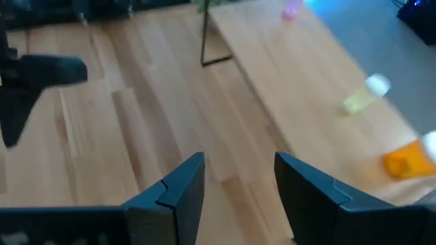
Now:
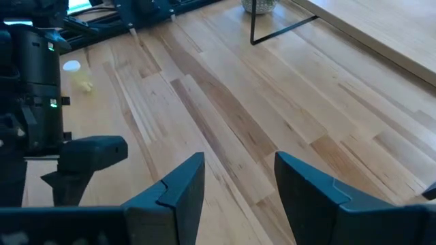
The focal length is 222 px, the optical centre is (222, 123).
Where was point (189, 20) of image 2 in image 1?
[148, 21]
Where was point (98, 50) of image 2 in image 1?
[41, 36]
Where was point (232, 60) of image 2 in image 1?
[177, 81]
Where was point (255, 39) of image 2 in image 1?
[204, 60]
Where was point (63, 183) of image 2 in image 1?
moved
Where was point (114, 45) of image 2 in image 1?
[61, 34]
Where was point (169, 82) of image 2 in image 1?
[110, 93]
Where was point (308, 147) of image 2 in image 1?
[218, 183]
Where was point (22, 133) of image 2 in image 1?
moved
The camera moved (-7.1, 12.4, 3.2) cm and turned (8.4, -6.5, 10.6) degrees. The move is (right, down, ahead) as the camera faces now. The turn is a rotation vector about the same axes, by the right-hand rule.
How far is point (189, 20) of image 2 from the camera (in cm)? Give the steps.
Match in image 1: (148, 21)
Lens distortion: small
Corrected for the turn = (148, 21) rotated by (-8.4, 6.5, -10.6) degrees = (165, 72)
Shift in y = 72 - 20 = 52 px
Pixels from centre = 72 - 123 = -51 px
Depth = (focal length * move down - pixels from centre * move ahead) / shift = (222 * 12.4 - (-51) * 3.2) / 52 = (2752.8 - (-163.2)) / 52 = 2916 / 52 = 56.1 cm
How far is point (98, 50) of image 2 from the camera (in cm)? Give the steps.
Match in image 1: (41, 36)
Lens distortion: small
Corrected for the turn = (41, 36) rotated by (-8.4, 6.5, -10.6) degrees = (76, 105)
Shift in y = 105 - 50 = 55 px
Pixels from centre = 105 - 123 = -18 px
Depth = (focal length * move down - pixels from centre * move ahead) / shift = (222 * 12.4 - (-18) * 3.2) / 55 = (2752.8 - (-57.6)) / 55 = 2810.4 / 55 = 51.1 cm
